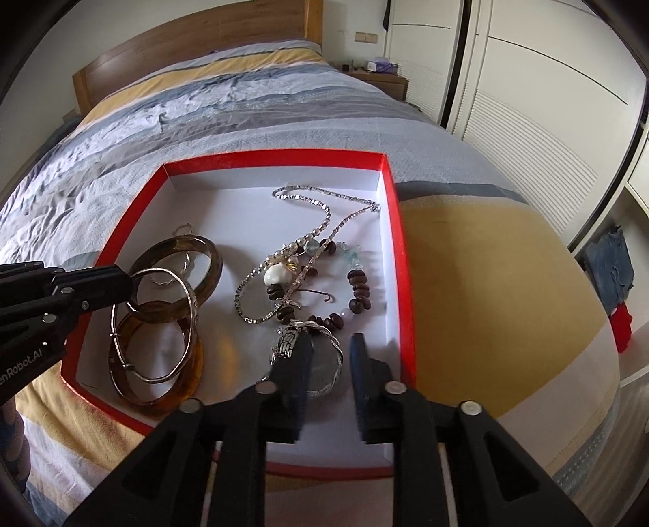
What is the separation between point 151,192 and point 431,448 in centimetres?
25.3

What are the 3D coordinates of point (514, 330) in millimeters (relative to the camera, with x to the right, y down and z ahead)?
(127, 37, 135)

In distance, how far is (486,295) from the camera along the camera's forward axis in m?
0.149

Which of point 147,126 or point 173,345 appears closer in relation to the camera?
point 173,345

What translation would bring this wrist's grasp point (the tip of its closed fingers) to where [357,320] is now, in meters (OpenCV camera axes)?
(0.014, -0.011, 0.012)

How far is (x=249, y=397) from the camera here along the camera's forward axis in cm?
6.9

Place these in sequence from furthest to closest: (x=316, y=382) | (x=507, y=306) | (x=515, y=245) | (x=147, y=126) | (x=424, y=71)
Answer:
(x=424, y=71) → (x=147, y=126) → (x=515, y=245) → (x=507, y=306) → (x=316, y=382)

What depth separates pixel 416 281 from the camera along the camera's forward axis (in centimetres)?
15.4

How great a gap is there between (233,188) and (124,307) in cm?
14.0

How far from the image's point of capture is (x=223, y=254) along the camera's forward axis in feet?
0.550

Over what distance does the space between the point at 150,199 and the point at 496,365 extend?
0.294m

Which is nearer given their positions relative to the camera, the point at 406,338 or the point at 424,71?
the point at 406,338

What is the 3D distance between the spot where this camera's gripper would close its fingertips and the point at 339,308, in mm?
25

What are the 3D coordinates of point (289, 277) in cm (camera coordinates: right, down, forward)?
(-2.5, 0.1, 15.1)

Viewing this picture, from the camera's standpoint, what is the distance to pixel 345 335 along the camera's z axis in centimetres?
13.7

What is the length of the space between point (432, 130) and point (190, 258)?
370 millimetres

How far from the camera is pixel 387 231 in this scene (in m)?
0.160

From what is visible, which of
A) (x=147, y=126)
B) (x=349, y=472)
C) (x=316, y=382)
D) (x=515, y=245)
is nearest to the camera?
(x=349, y=472)

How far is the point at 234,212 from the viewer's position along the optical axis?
19.1cm

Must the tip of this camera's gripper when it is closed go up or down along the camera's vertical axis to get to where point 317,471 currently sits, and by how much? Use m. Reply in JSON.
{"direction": "down", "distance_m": 0.047}

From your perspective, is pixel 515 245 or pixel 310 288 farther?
pixel 515 245

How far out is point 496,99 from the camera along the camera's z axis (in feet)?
2.217

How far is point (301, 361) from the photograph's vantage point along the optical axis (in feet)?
0.308

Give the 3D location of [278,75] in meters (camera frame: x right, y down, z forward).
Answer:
(-0.183, -0.709, 0.660)

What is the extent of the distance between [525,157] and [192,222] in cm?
106.5

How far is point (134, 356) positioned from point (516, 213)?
0.362 m

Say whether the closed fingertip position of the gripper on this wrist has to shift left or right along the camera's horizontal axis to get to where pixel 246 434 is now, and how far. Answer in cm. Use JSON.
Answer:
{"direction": "left", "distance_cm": 2.3}
